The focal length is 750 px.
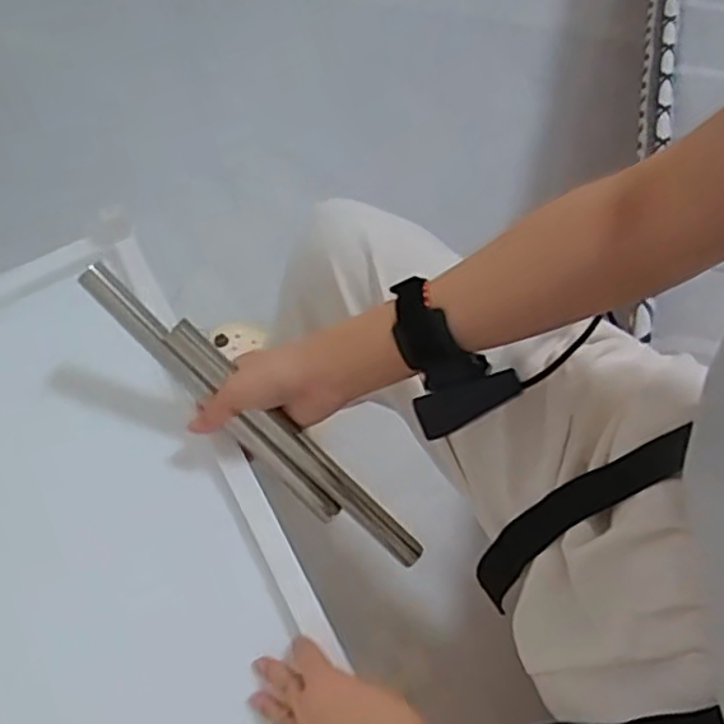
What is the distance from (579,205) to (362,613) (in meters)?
1.250

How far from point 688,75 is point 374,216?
40.0 cm

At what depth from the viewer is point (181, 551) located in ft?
2.178

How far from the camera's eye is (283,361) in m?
0.509

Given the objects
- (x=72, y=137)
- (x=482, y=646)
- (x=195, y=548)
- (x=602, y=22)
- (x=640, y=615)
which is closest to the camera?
(x=640, y=615)

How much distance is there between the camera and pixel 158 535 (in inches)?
25.85

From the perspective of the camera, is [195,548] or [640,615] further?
[195,548]

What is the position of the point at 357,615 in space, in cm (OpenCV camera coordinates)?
(-0.9, 50.9, 150.8)

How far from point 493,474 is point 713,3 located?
0.671 meters

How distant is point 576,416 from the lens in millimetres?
516

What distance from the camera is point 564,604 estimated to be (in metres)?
0.450

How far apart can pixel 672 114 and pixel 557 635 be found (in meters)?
0.585

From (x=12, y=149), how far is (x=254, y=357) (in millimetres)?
958

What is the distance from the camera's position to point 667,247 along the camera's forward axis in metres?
0.396

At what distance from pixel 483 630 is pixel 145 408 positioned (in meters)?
0.539

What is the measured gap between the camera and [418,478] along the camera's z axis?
1.073 m

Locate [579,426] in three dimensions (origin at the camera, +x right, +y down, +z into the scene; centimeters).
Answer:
(14.8, 4.4, 51.1)

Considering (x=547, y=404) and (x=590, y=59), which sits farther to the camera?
(x=590, y=59)

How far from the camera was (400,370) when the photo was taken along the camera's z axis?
49.8 centimetres

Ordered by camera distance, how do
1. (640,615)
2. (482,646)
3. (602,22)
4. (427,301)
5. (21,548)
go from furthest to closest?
(602,22) → (482,646) → (21,548) → (427,301) → (640,615)

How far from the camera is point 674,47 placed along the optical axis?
2.745 ft

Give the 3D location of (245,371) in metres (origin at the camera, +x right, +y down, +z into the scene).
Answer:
(-0.081, 0.007, 0.523)
